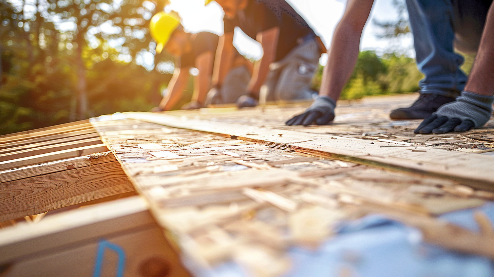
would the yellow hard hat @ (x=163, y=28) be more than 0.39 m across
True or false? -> False.
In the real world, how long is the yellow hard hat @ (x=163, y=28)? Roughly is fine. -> ~0.31 m.
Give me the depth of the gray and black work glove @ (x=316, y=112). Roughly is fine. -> ~1.08 m.
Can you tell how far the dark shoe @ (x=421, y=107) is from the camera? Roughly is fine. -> ~1.14 m.
